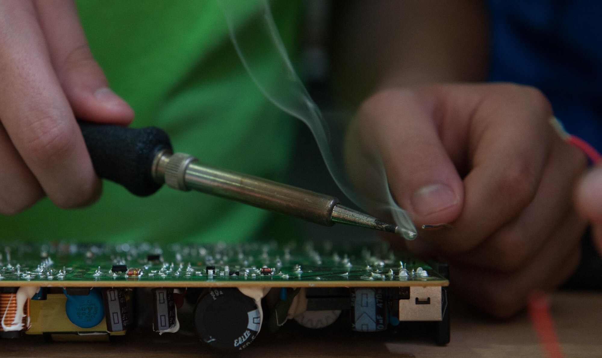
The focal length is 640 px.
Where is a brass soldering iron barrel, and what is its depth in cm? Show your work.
Position in the image: (243, 188)
Opposite edges: (154, 164), (331, 211)
Span in pixels = √((331 − 154)² + (211 − 164)²) = 183 px
Physical span ≈ 6.9 cm
Depth = focal length × physical span / span in pixels = 640 × 6.9 / 183 = 24.1 cm
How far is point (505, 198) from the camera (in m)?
0.250
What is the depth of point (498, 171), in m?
0.249
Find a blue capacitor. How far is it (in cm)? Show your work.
Position in the image: (85, 308)
Opposite edges: (65, 312), (103, 305)
Span in pixels = √((103 − 65)² + (312 − 305)²) = 39 px
Physical span ≈ 1.3 cm
Depth = focal length × physical span / span in pixels = 640 × 1.3 / 39 = 21.3 cm
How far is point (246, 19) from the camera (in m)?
0.359
